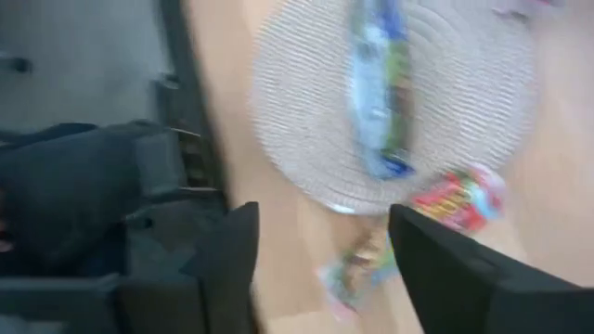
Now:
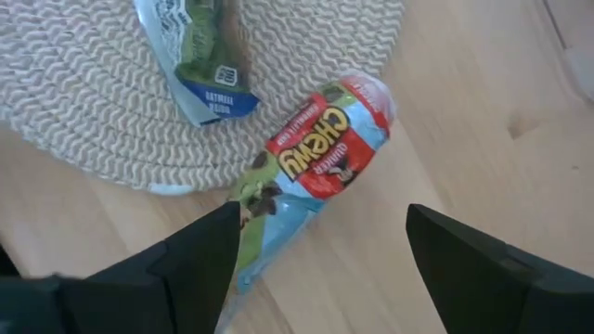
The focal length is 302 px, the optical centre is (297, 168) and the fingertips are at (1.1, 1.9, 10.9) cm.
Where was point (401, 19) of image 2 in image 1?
[524, 135]
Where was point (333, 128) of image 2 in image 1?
[461, 200]
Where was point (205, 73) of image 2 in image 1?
[390, 152]
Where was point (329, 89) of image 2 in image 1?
[462, 174]
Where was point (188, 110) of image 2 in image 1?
[371, 167]
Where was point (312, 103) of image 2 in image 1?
[449, 181]
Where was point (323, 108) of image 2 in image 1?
[456, 186]
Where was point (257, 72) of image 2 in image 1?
[416, 153]
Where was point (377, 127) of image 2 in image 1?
[493, 206]
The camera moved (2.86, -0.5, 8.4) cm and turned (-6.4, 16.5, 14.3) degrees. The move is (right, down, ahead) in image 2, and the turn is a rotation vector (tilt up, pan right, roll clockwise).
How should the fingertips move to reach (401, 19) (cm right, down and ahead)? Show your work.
Match in image 1: (524, 135)
Lens distortion: small
Without the rotation = (524, 135) rotated by (6.4, -16.5, -14.3) degrees = (398, 69)
Disparity in y = 69 - 19 = 50 px
Pixels from centre = 69 - 168 = -99 px
Depth = (focal length × move down - pixels from centre × move ahead) / disparity = (302 × (-0.5) - (-99) × 8.4) / 50 = (-151 - (-831.6)) / 50 = 680.6 / 50 = 13.6 cm
Right of the camera = (x - centre x) × depth / focal length = (401 - 297) × 13.6 / 302 = 4.7 cm
Down from the camera = (y - centre y) × depth / focal length = (19 - 168) × 13.6 / 302 = -6.7 cm
From the fingertips = (right, down, depth) - fingertips = (4.7, -6.7, 13.6) - (1.1, 1.9, 10.9) = (3.6, -8.6, 2.7) cm
Is that point where the fingertips would close? no
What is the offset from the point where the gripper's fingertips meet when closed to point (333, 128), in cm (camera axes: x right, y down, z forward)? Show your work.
Match in image 1: (461, 200)
Lens distortion: small, but the parallax is too slight for a reliable depth
Depth ≈ 10.4 cm
Right of the camera = (x - centre x) × depth / focal length = (333 - 297) × 10.4 / 302 = 1.2 cm
Down from the camera = (y - centre y) × depth / focal length = (128 - 168) × 10.4 / 302 = -1.4 cm
From the fingertips = (right, down, depth) - fingertips = (1.2, -1.4, 10.4) - (1.1, 1.9, 10.9) = (0.1, -3.3, -0.5) cm
Is that point where the fingertips would close? no
